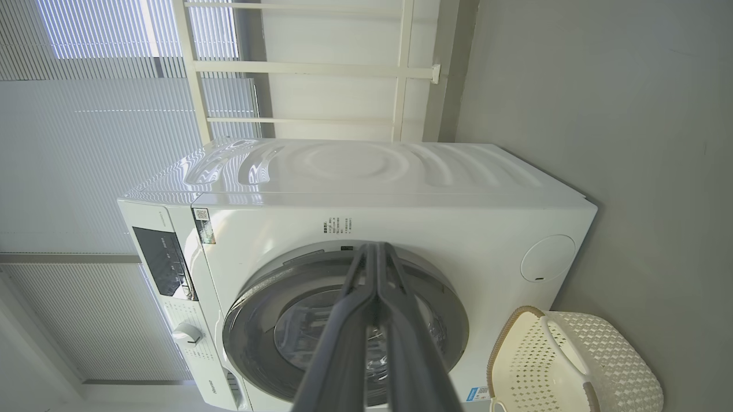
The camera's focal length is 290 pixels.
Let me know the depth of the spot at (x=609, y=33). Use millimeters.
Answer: 424 mm
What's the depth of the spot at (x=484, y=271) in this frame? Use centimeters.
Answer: 48.5 cm
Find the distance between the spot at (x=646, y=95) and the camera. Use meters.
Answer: 0.372 m
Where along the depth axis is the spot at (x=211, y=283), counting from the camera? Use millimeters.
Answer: 475 mm
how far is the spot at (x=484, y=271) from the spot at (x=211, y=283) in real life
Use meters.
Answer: 0.466 m
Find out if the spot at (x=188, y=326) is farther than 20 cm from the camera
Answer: yep
